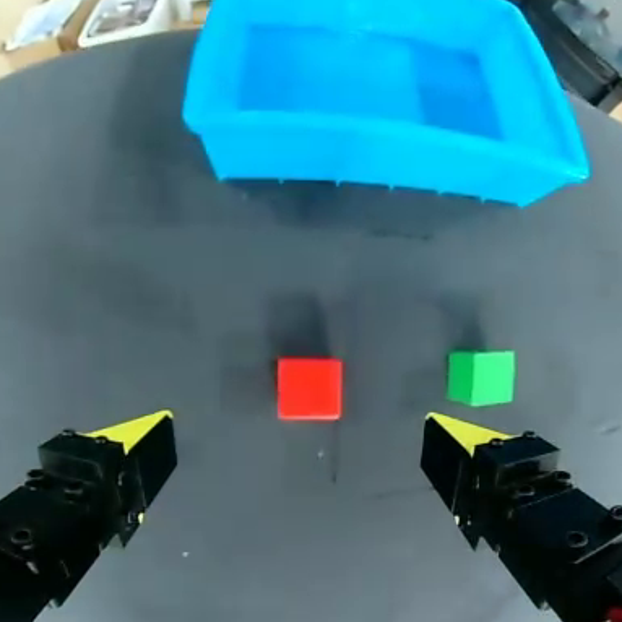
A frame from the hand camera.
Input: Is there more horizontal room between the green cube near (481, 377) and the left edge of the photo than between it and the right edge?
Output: yes
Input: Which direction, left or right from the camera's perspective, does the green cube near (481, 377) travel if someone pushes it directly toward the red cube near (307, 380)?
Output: left
